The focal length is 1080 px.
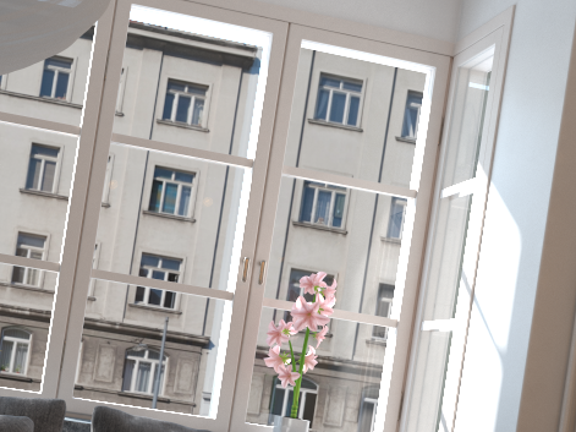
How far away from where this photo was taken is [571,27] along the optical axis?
3.73m

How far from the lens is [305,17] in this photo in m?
4.47

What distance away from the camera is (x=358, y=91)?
184ft

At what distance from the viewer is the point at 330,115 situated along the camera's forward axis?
55996 mm

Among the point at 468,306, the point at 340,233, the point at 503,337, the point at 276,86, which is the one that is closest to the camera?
the point at 503,337

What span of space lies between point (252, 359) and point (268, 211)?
0.59 meters

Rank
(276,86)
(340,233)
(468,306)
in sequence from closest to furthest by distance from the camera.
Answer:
1. (468,306)
2. (276,86)
3. (340,233)

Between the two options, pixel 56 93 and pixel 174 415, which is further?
pixel 56 93

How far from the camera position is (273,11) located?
444 cm

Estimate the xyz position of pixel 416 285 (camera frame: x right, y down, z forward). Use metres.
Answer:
(0.52, 0.29, 4.47)

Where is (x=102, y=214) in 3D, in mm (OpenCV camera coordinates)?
(-9962, -121, 58057)

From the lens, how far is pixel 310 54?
56491 mm

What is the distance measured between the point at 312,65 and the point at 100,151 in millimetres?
52754

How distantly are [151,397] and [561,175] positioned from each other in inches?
2125

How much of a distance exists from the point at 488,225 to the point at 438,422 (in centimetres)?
2544

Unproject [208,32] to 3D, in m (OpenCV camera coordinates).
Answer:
(-2.06, -4.62, 28.40)

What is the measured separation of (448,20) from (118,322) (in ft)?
176

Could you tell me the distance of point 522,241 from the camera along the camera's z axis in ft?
12.2

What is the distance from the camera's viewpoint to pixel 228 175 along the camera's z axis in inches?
2293

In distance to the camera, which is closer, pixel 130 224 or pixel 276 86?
pixel 276 86

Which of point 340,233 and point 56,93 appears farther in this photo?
point 56,93

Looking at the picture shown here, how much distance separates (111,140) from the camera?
13.8ft

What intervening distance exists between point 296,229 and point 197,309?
6.89m
